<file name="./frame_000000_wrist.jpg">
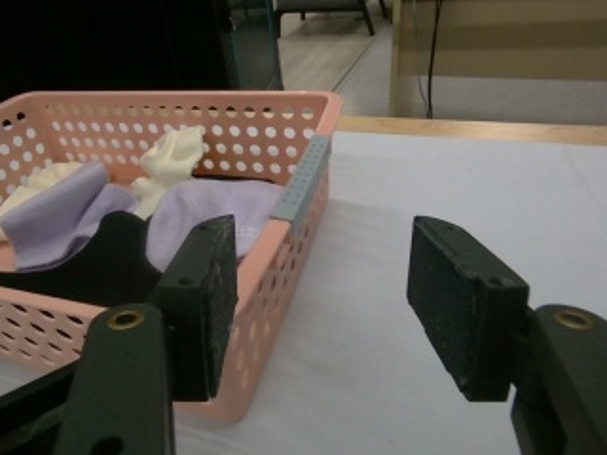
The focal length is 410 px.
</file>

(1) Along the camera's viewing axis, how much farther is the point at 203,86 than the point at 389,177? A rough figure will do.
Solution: 1196 mm
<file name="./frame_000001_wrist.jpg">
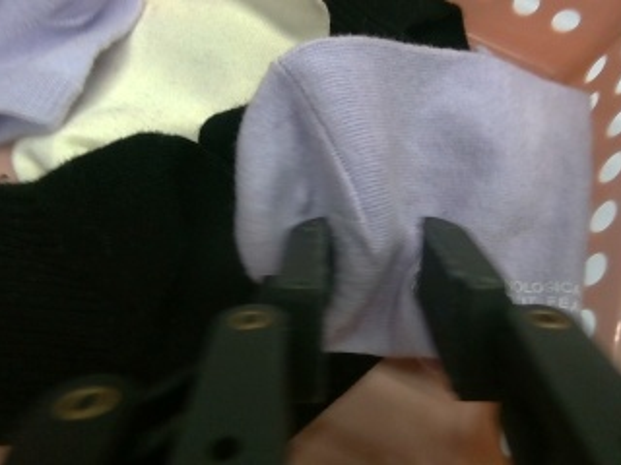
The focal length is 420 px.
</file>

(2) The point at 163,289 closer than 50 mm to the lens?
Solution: no
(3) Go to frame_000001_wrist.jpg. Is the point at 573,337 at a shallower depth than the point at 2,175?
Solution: yes
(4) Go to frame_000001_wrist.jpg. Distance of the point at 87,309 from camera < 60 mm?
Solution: no
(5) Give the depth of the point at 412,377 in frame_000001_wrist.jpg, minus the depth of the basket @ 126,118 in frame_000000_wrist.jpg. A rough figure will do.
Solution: -214 mm
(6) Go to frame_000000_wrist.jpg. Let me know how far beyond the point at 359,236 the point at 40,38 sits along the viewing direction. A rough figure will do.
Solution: 997 mm
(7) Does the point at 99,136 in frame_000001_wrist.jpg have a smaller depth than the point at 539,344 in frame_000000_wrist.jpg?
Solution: no
